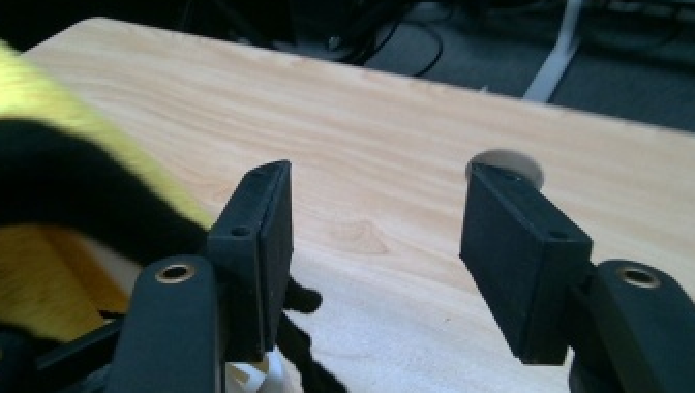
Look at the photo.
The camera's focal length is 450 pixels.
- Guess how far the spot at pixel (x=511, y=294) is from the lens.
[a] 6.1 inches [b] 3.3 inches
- [b]
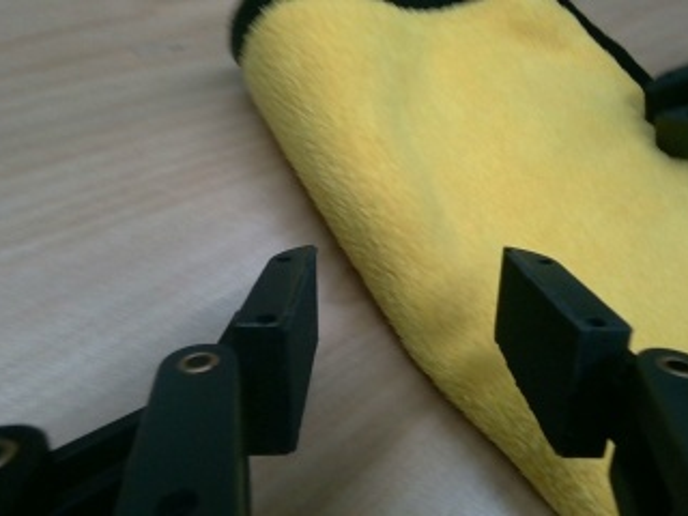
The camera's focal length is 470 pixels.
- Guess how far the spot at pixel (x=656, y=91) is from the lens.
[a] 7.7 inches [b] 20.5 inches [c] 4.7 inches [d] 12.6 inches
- [a]
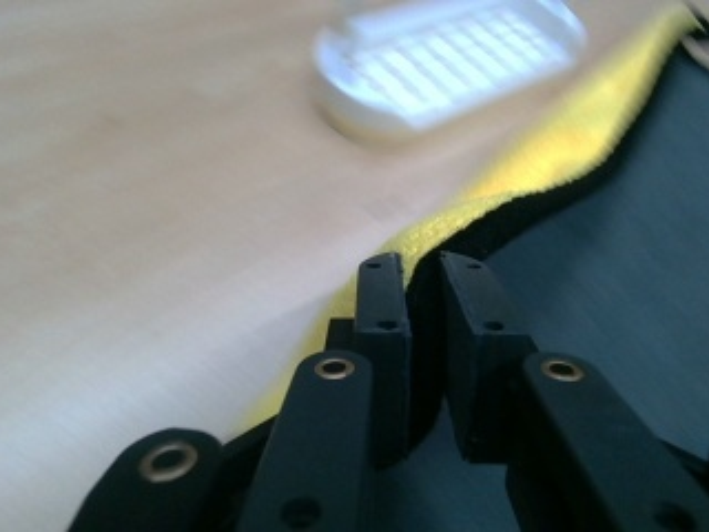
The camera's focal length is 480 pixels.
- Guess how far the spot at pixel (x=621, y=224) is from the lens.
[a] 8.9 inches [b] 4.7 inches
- [a]
